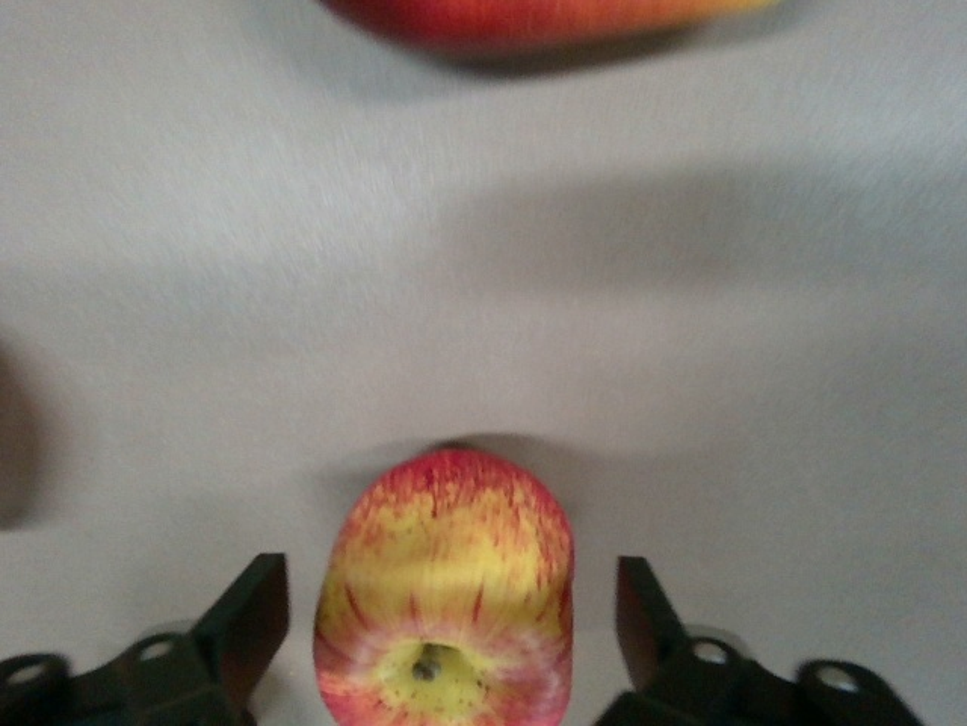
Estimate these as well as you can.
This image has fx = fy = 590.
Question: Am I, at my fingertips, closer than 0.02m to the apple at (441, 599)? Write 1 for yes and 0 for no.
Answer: 0

